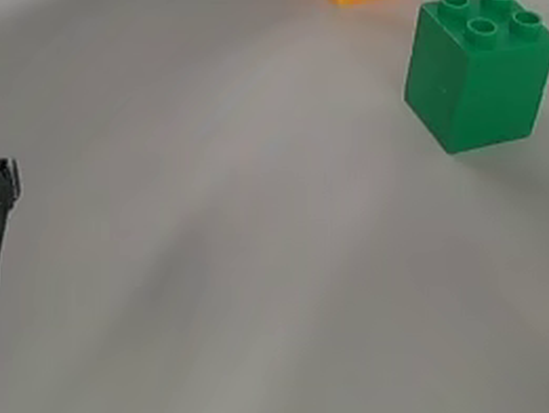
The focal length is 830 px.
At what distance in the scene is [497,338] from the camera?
216 millimetres

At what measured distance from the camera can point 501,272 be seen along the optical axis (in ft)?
0.760

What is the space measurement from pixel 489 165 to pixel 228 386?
114 millimetres

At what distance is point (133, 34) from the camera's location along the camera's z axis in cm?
30.9

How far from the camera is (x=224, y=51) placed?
0.303m

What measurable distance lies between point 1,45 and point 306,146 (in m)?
0.123

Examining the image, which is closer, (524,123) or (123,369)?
(123,369)

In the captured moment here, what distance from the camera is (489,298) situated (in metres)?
0.225

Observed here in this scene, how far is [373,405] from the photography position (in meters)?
0.200

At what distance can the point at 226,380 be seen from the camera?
0.204 meters

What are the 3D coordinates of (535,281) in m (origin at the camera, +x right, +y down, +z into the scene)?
(0.071, 0.020, 0.230)

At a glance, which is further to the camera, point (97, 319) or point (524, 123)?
point (524, 123)

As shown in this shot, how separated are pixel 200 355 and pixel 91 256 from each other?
4.4cm

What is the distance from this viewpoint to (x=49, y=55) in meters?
0.298

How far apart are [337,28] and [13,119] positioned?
0.414 ft

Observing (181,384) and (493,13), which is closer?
(181,384)

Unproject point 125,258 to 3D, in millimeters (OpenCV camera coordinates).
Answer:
(-40, 14, 229)

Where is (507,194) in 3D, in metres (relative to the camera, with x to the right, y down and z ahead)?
(0.071, -0.004, 0.255)

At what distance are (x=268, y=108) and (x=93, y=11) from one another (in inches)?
3.54

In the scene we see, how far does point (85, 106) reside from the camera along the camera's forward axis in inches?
10.90

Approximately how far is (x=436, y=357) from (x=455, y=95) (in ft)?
0.279
